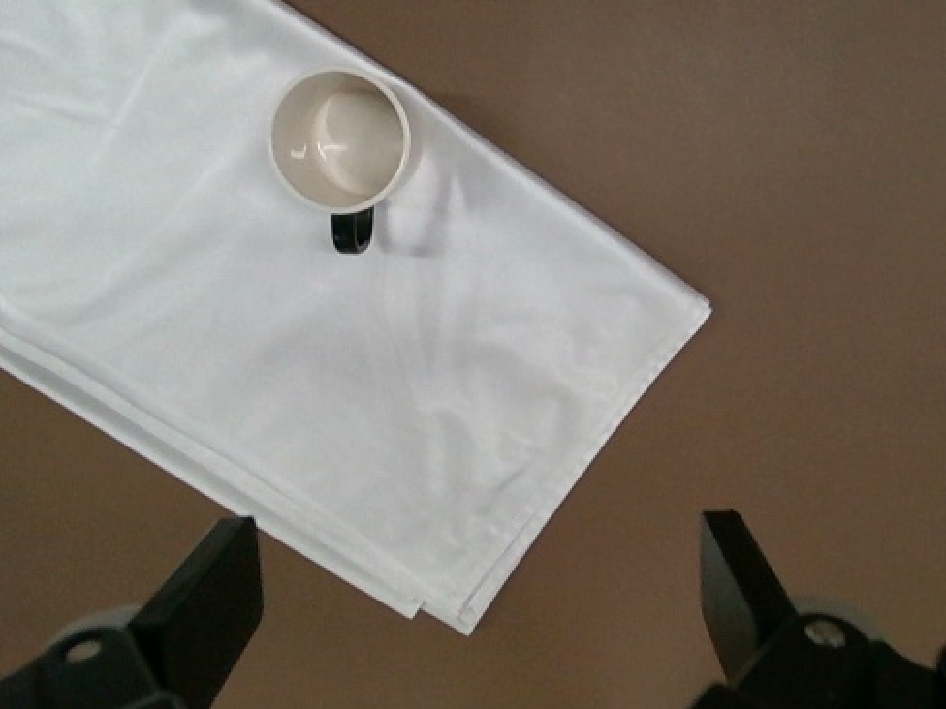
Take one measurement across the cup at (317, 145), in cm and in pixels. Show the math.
Actual span ≈ 10.2 cm
Endpoints: (271, 122), (396, 185)
Apparent span = √((396 − 271)² + (185 − 122)²) = 140 px
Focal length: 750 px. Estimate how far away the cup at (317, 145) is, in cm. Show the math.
Depth = focal length × actual span ÷ apparent span = 750 × 10.2 ÷ 140 = 54.6 cm
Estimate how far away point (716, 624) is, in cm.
13.5
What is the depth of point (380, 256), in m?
0.58
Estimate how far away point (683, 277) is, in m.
0.58
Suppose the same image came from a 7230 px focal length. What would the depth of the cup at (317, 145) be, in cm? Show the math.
Depth = focal length × actual span ÷ apparent span = 7230 × 10.2 ÷ 140 = 526.8 cm
